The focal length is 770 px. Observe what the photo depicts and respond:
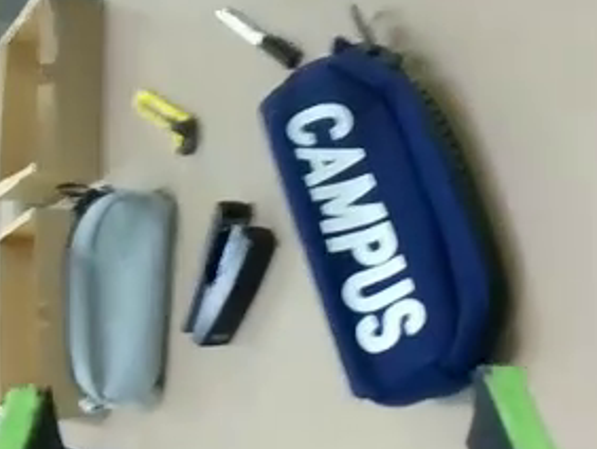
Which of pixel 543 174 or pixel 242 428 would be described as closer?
pixel 543 174

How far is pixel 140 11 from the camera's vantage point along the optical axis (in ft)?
2.723

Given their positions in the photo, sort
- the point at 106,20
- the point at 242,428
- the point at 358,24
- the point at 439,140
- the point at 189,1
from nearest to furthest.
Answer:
1. the point at 439,140
2. the point at 358,24
3. the point at 242,428
4. the point at 189,1
5. the point at 106,20

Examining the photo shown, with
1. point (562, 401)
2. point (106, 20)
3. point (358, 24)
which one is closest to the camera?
point (562, 401)

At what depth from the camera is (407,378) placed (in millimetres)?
379

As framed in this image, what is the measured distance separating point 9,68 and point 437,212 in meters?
0.805

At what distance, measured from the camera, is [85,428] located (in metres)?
0.866

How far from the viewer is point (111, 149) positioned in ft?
2.820

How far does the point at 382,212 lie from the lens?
0.421 metres

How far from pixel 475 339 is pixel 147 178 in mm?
481

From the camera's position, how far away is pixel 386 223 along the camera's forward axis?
41.9 cm

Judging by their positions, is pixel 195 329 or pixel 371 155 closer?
pixel 371 155

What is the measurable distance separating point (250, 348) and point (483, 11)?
31.8 centimetres

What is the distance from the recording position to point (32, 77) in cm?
103.7

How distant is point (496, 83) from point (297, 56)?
197 millimetres

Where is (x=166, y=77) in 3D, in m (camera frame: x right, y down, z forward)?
(-0.134, -0.150, 0.758)

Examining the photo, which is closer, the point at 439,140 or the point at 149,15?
the point at 439,140

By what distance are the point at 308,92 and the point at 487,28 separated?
0.113 metres

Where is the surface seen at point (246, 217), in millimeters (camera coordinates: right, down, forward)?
(-41, -6, 610)

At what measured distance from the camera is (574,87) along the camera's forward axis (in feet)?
1.244

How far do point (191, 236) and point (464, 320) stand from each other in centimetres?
36.3

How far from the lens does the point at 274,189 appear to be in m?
0.592

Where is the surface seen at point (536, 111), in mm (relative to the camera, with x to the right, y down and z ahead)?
(130, -60, 399)
